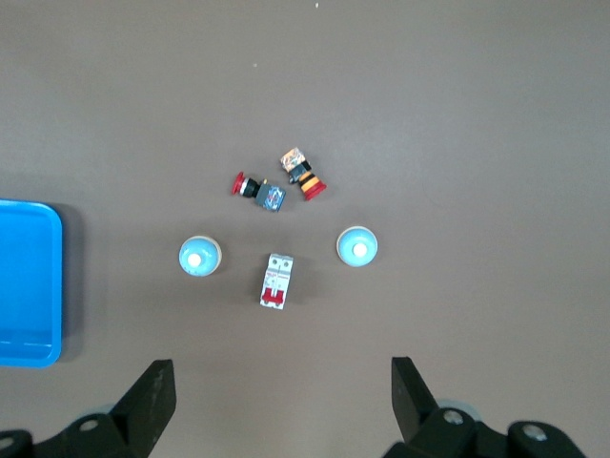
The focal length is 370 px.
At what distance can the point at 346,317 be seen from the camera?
23.98 inches

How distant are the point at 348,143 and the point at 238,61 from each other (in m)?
0.21

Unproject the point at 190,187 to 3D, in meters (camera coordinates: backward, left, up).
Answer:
(-0.581, 0.184, 0.068)

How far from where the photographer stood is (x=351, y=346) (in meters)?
0.61

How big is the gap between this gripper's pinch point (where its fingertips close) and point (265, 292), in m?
0.38

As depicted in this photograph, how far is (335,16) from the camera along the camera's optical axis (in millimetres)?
551

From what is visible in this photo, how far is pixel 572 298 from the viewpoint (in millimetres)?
607

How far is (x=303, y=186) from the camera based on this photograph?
556 mm

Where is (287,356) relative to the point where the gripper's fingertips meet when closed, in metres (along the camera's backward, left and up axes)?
(-0.453, 0.022, -0.151)

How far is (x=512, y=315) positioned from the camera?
0.61m

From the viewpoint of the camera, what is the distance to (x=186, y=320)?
607 millimetres

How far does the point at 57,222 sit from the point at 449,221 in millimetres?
608

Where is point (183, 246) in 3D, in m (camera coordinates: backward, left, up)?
(-0.563, 0.189, -0.025)

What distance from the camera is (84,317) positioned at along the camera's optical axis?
60.6 centimetres

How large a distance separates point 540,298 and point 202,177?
58.7 centimetres

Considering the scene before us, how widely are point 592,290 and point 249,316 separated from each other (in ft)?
1.87

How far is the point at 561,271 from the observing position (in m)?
0.60

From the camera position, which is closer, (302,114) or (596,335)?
(302,114)

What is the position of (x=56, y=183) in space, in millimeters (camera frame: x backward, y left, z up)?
(-578, 396, 74)

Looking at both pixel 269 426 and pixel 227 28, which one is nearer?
pixel 227 28

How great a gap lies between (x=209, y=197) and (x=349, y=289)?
27.0cm

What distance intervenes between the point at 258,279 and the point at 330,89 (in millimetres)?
318

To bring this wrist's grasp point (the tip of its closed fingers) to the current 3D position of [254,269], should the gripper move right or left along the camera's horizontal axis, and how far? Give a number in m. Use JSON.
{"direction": "left", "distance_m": 0.074}

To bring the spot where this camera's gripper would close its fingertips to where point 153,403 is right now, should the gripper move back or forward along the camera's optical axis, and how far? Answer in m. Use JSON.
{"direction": "back", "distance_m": 0.035}
